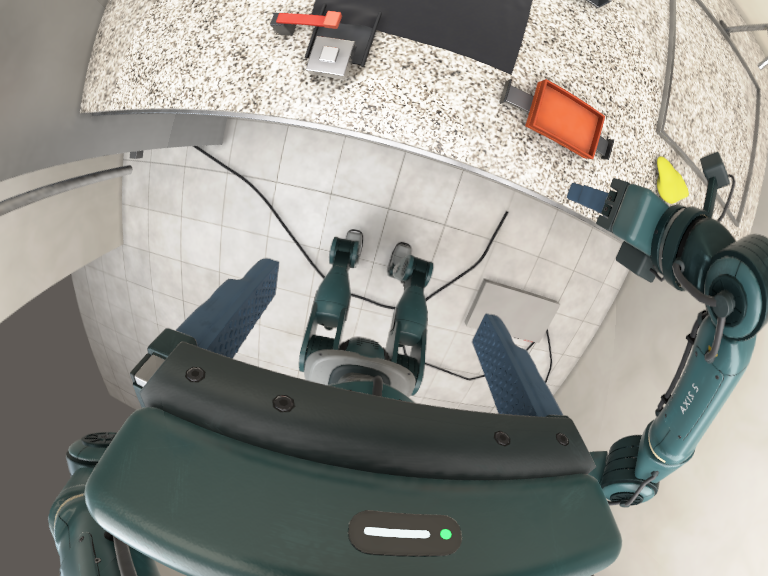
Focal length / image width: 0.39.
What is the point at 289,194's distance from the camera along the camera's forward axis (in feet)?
4.653

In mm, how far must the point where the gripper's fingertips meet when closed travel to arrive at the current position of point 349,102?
457

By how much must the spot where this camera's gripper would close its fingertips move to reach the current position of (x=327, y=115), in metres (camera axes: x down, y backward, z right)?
(-0.318, -0.311, -0.100)

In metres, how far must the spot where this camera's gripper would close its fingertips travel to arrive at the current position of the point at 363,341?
0.682

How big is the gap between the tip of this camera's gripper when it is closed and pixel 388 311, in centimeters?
156.3

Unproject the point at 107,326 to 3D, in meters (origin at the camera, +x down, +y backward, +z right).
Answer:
(0.350, -1.843, -2.514)

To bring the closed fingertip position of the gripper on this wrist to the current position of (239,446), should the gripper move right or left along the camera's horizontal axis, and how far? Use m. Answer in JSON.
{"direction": "left", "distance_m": 0.024}

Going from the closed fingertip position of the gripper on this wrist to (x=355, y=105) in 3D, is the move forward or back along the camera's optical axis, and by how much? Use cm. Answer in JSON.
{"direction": "forward", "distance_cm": 30.4}

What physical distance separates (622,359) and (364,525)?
7.109ft

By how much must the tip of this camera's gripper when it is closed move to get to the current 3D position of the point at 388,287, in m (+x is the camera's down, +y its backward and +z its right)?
(-0.011, -1.490, 0.026)

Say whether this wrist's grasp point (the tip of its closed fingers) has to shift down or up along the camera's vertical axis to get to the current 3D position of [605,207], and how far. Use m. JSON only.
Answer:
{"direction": "up", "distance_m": 0.082}

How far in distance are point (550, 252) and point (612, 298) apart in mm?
716

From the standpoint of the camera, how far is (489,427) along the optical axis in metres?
0.063

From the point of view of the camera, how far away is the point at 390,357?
0.845 metres

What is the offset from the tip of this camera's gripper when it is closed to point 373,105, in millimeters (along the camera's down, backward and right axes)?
(-332, -304, -17)

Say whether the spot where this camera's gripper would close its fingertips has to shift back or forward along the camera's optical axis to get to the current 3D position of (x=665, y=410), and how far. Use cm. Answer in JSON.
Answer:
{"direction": "forward", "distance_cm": 2.6}

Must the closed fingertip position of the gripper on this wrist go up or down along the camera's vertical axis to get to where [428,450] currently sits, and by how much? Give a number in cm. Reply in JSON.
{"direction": "down", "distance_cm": 2.5}

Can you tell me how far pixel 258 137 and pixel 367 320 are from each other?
1.192 meters

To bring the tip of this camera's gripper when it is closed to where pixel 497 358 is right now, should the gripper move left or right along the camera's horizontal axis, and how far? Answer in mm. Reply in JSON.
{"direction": "right", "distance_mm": 54}

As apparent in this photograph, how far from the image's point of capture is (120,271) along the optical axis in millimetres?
1608
